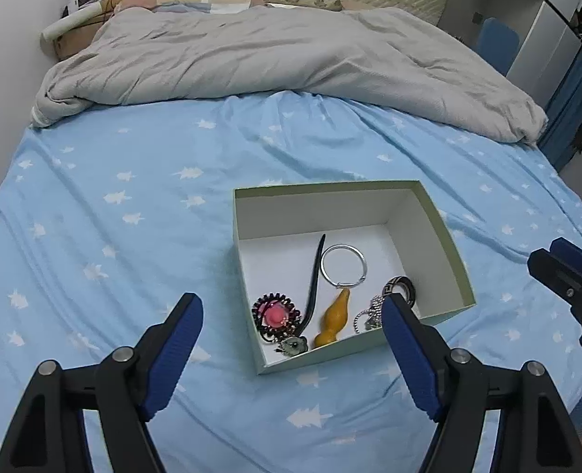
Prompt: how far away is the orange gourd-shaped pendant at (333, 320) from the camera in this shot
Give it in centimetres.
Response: Approx. 32.2 centimetres.

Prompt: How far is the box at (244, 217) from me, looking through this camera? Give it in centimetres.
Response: Approx. 32.8 centimetres.

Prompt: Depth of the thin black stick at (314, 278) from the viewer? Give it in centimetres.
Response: Approx. 36.3 centimetres.

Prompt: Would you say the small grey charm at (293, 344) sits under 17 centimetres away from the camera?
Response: No.

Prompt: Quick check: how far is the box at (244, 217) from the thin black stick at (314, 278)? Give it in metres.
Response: Approx. 0.118 metres.

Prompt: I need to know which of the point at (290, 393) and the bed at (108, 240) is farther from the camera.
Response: The bed at (108, 240).

